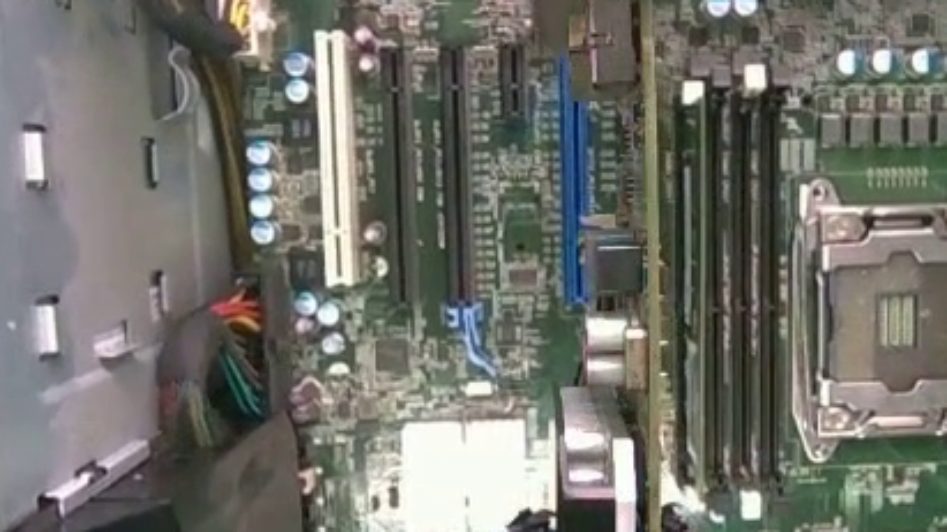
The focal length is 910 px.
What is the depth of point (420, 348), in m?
0.325
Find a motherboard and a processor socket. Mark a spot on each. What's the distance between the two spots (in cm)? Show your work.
Motherboard: at (899, 84), depth: about 32.0 cm
Processor socket: at (895, 284), depth: about 32.5 cm
Offset across the image: about 7.1 cm
Depth offset = 32.5 - 32.0 = 0.5 cm
Total distance = sqrt(offset across the image^2 + depth offset^2) = sqrt(7.1^2 + 0.5^2) = 7.1 cm
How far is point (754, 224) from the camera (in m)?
0.323
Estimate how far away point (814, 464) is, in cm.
33.3
